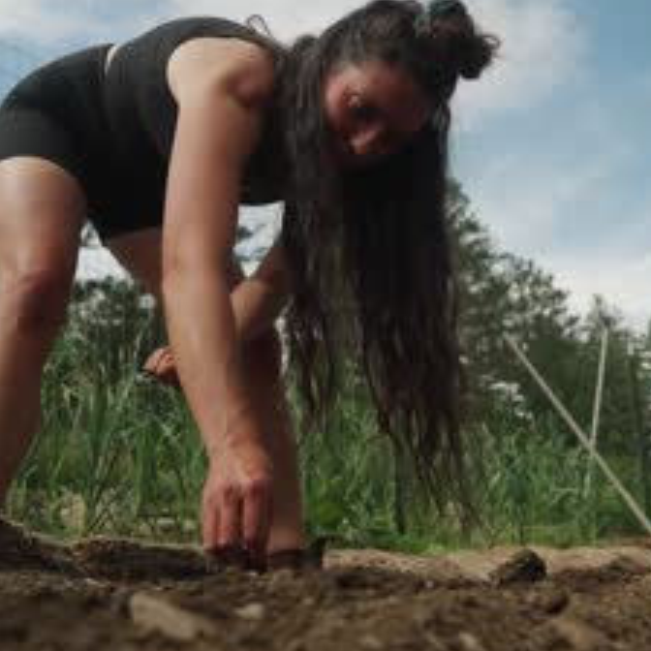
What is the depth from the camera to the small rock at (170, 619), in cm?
76.9
